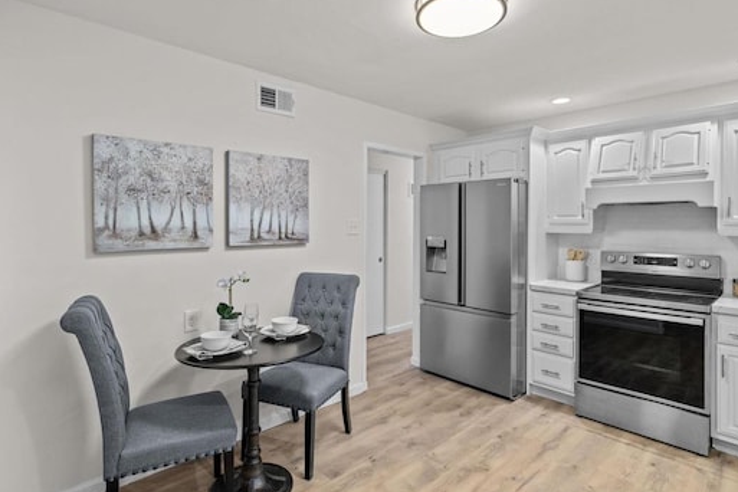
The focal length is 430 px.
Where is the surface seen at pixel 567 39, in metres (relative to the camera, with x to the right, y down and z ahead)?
(1.12, -1.16, 2.35)

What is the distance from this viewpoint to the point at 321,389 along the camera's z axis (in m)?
2.55

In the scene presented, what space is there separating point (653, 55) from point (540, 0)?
3.74 feet

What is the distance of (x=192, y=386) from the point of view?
2703 millimetres

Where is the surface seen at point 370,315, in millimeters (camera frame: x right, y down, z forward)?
(23, 853, 5384)

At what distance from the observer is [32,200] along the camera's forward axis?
2092mm

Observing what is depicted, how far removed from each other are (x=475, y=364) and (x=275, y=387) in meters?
1.90

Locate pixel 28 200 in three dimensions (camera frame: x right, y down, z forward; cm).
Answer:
(-162, -22, 208)

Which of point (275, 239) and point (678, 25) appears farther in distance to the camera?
point (275, 239)

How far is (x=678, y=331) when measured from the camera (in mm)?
2785

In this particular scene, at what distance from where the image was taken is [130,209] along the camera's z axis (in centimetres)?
236

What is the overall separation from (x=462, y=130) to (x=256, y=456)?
12.0 ft

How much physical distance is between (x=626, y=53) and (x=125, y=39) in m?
2.90

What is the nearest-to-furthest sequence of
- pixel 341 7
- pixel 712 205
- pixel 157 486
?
pixel 341 7 < pixel 157 486 < pixel 712 205

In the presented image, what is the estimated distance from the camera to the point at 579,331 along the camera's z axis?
329 cm

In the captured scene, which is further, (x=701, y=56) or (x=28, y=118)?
(x=701, y=56)

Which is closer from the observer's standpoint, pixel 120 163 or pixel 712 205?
pixel 120 163

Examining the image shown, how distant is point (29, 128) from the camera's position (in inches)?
81.4

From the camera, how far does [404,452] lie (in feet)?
9.09

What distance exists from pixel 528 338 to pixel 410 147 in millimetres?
2010

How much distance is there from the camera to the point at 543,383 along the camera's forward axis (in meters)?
3.59

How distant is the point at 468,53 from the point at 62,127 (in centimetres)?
225

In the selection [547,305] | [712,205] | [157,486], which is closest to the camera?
[157,486]
